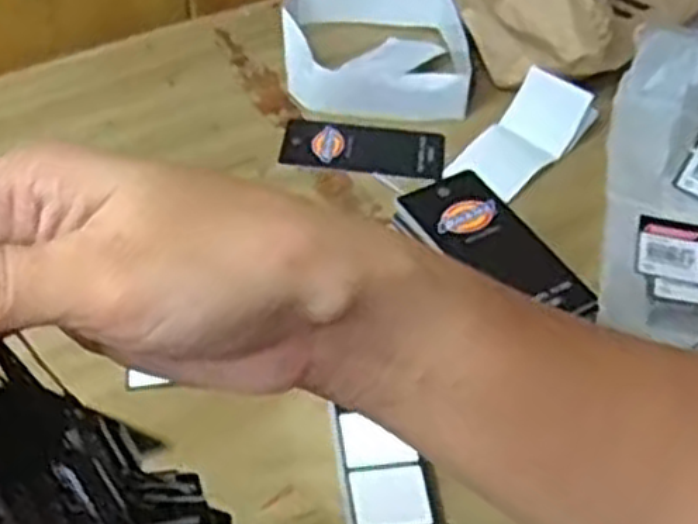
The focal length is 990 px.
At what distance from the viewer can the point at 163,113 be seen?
2.244 feet

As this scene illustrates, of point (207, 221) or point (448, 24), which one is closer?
point (207, 221)

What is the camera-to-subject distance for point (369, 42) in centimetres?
77.2

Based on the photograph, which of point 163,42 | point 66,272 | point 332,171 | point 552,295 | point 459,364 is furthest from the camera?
point 163,42

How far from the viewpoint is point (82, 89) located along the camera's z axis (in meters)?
0.689

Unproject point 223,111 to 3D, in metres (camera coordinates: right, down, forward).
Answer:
(-0.088, -0.105, 0.687)

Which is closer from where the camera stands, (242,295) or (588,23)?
(242,295)

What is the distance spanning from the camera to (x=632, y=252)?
56.8 cm

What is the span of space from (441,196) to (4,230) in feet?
1.143

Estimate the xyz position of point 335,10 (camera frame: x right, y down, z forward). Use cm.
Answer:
(-1.0, -19.2, 75.5)

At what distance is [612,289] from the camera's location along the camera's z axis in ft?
1.883

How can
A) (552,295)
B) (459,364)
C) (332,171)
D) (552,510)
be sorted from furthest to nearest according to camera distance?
(332,171)
(552,295)
(552,510)
(459,364)

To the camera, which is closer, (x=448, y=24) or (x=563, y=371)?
(x=563, y=371)

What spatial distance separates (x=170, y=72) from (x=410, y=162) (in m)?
0.189

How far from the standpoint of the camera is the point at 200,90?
70.0cm

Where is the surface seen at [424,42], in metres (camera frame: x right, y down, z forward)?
(0.057, -0.166, 0.751)

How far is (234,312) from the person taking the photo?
209 mm

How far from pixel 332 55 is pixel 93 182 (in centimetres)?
59.2

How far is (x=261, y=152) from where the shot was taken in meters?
0.661

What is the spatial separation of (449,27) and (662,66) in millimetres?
157

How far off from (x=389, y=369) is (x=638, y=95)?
1.668 ft

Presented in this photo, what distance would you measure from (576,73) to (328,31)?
201mm

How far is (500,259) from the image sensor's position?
50.7 centimetres
